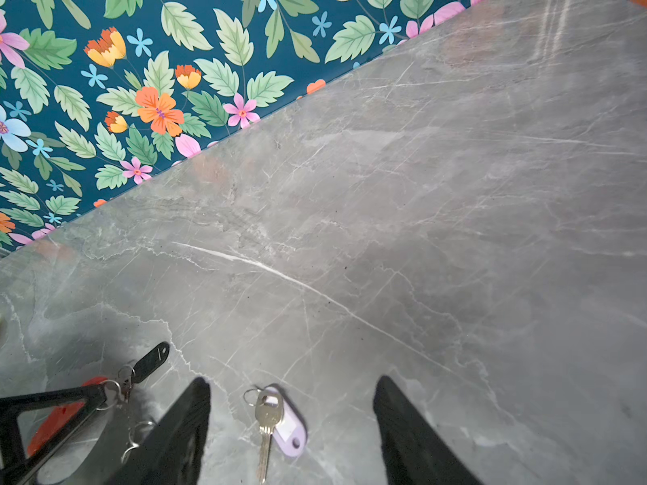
<question>From the wrist camera's view, on which side of the gripper, right or left, could another object sit while sharing the black oval tag at (152, 361)'s side?</question>
<answer>left</answer>
<question>If the robot grabbed at the view's centre and missed the black oval tag at (152, 361), which way should the next attempt move, right or left?</question>
<answer>left</answer>
